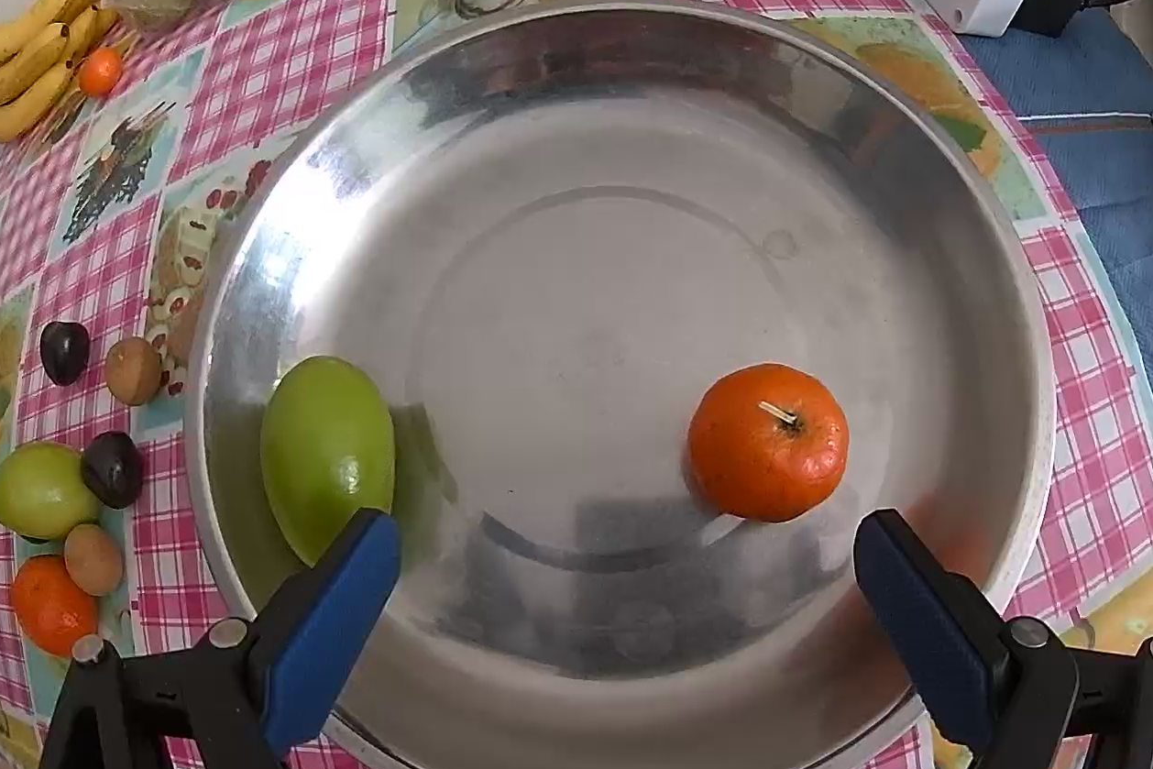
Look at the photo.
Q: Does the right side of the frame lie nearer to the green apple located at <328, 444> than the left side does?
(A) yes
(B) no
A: (B)
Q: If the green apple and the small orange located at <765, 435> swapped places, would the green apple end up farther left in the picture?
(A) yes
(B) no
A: (B)
